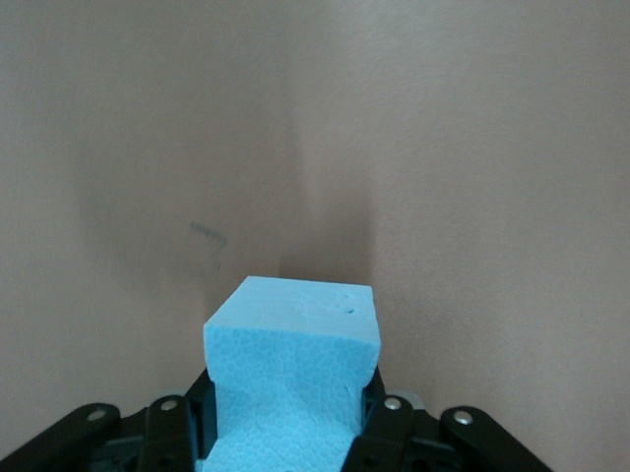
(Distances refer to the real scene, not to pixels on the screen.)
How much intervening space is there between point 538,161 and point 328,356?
13.9 centimetres

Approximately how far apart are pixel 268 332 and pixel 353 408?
39 mm

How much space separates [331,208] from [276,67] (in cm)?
7.1

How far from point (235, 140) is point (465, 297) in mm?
138

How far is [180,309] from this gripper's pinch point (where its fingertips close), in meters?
0.07

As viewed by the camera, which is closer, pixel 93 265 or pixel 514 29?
pixel 514 29

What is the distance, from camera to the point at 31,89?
0.597ft

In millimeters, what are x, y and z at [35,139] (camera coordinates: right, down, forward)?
(-138, -50, 185)

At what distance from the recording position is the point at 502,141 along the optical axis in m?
0.18

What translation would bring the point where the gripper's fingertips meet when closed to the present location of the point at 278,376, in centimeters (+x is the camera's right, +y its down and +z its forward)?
(-0.3, -1.6, -3.4)

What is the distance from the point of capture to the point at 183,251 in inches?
7.55

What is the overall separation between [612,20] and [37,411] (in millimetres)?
347

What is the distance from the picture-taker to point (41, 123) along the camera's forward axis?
7.24 inches

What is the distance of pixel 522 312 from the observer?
0.19m

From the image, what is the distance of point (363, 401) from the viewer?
12.9 cm

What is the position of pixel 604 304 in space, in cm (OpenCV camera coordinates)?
(14.5, 3.3, 19.2)

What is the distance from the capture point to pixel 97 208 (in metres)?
0.19

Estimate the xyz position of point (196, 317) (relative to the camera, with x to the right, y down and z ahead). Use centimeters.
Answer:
(-6.3, 4.0, 19.7)

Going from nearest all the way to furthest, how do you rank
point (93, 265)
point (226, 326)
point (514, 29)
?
point (226, 326) → point (514, 29) → point (93, 265)

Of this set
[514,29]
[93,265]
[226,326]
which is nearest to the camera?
[226,326]

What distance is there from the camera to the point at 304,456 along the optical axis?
0.13m

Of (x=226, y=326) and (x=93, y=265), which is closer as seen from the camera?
(x=226, y=326)

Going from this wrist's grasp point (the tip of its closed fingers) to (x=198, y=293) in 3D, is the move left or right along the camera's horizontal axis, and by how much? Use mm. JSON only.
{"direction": "left", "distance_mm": 51}

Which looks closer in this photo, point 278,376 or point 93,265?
point 278,376

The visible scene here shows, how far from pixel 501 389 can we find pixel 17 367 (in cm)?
25.8

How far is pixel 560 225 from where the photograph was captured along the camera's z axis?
0.611 ft

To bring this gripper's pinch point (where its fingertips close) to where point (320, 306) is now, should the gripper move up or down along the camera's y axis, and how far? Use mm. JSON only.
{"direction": "up", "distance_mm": 36}
